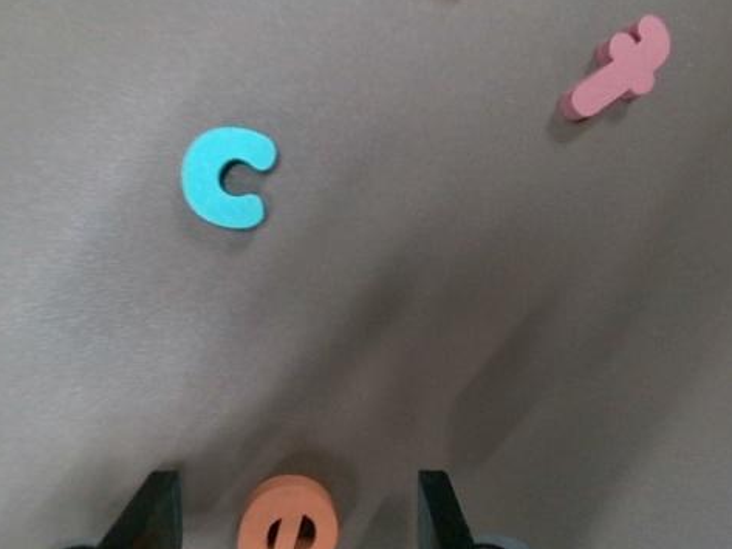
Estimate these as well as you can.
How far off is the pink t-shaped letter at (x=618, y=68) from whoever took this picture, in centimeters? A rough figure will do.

16

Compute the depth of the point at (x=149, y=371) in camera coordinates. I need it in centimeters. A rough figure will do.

15

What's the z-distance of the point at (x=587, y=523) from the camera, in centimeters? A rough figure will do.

17

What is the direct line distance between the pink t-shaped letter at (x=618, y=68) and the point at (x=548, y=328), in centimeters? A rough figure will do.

7

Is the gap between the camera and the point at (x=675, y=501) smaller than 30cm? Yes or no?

Yes.

